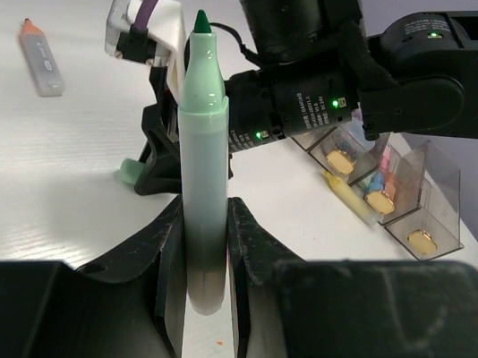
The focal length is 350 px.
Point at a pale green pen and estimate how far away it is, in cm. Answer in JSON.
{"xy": [204, 115], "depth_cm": 9.2}
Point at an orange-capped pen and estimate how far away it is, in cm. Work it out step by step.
Position in the image: (41, 56)
Edge pixels: (27, 63), (51, 54)
Apparent size = sqrt((51 - 27)**2 + (63 - 54)**2) = 26 px
True size ~ 2.5 cm
Distance from the camera = focal length * true size / apparent size = 350 * 2.5 / 26 = 33.7 cm
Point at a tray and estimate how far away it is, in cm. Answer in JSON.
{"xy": [435, 204], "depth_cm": 51.5}
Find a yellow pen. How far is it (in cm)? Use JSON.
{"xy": [350, 200], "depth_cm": 49.4}
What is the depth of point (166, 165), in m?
0.289
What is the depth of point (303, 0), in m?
0.197
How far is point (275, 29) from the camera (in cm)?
20.7
